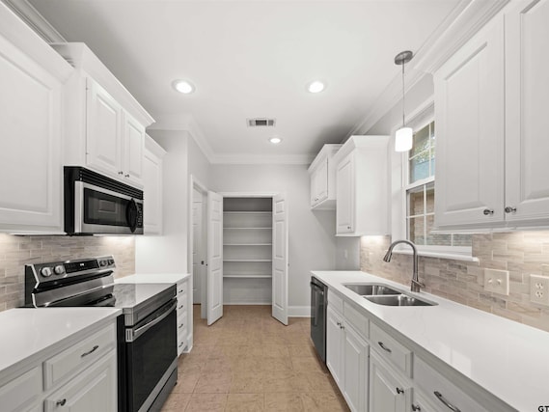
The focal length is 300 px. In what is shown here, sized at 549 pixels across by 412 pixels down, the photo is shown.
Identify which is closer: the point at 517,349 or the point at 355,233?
the point at 517,349

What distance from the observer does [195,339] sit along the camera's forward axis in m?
3.83

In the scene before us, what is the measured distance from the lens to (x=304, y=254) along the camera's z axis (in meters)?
5.10

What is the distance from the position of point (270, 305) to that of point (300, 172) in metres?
2.51

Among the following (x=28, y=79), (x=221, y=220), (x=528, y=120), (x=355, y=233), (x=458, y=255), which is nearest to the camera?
(x=528, y=120)

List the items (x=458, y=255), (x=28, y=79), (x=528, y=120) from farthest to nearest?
(x=458, y=255), (x=28, y=79), (x=528, y=120)

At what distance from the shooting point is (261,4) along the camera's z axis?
5.65ft

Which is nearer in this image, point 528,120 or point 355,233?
point 528,120

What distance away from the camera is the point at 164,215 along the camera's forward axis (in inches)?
133

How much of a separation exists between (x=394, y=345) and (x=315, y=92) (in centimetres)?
220

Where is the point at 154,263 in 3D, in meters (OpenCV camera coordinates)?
(-1.34, 0.64, 3.30)

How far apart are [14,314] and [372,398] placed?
2.03m

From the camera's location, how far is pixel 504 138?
1.21 metres

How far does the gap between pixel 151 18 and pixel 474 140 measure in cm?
189

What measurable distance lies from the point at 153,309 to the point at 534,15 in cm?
245

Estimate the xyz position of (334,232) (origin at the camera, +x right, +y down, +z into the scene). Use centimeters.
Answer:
(100, 44, 514)

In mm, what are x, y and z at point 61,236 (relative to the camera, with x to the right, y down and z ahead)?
(-1500, 217, 2050)

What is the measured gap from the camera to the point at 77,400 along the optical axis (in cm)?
130

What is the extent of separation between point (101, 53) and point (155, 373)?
2358 mm

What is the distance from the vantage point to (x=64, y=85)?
1.65 meters

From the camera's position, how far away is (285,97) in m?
2.96

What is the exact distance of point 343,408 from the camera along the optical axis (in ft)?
7.85

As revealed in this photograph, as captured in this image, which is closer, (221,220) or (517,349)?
(517,349)
